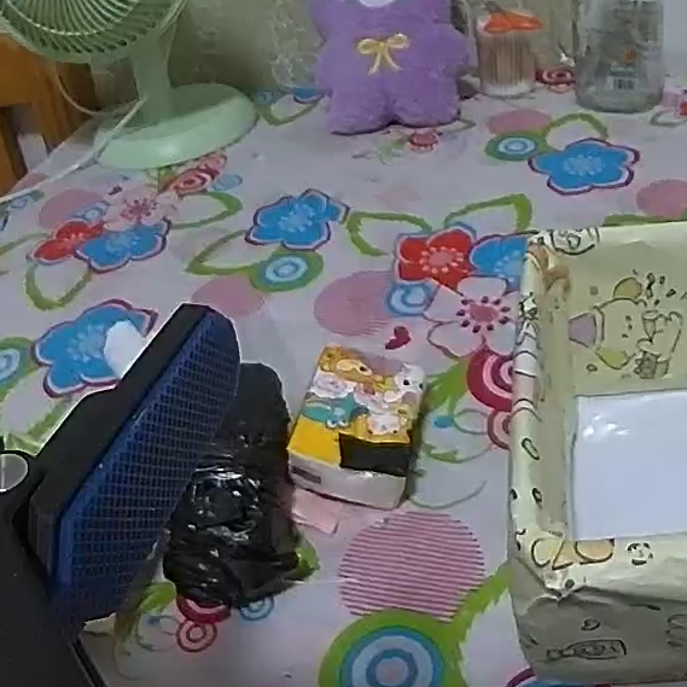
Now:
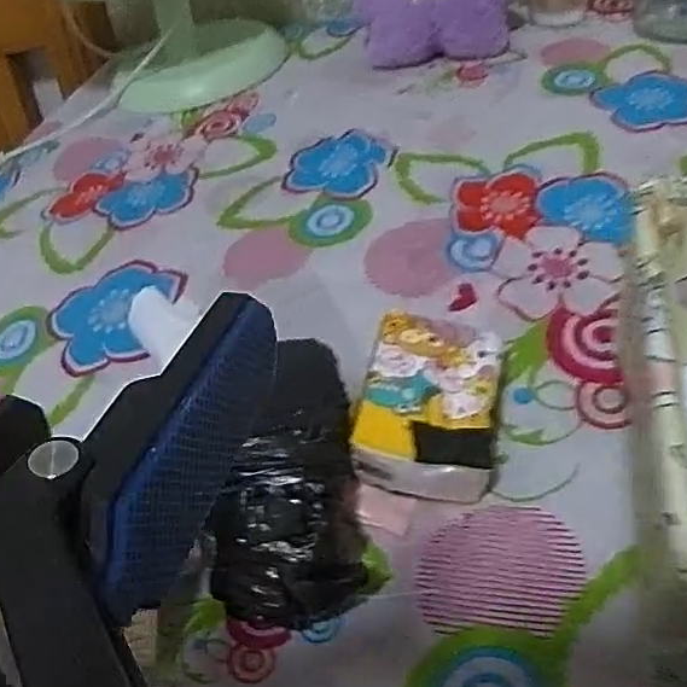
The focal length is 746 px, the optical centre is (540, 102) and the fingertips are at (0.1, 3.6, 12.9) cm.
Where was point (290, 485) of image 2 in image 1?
[232, 480]
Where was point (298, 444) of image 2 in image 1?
[242, 448]
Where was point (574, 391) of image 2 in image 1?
[487, 419]
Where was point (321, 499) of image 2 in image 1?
[259, 493]
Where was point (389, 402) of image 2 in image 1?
[321, 418]
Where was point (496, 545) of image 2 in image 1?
[409, 543]
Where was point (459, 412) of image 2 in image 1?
[381, 429]
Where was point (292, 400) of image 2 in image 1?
[239, 412]
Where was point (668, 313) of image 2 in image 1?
[542, 343]
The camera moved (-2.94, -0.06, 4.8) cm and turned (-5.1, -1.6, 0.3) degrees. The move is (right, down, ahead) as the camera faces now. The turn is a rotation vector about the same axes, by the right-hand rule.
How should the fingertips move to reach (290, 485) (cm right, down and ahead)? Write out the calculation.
Same point in image 1: (232, 480)
Lens distortion: too large to triangulate
Depth by eye ≈ 21.0 cm
Right of the camera ≈ -8.2 cm
Down from the camera ≈ 12.5 cm
From the fingertips = (right, down, depth) − fingertips = (-8.2, 12.5, 21.0) − (0.1, 3.6, 12.9) = (-8.3, 8.9, 8.1) cm
Between the fingers? no
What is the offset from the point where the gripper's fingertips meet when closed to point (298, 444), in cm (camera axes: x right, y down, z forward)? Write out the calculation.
Same point in image 1: (242, 448)
Lens distortion: too large to triangulate
Depth by eye ≈ 22.2 cm
Right of the camera ≈ -8.1 cm
Down from the camera ≈ 11.5 cm
From the fingertips = (right, down, depth) − fingertips = (-8.1, 11.5, 22.2) − (0.1, 3.6, 12.9) = (-8.2, 7.9, 9.3) cm
Between the fingers? no
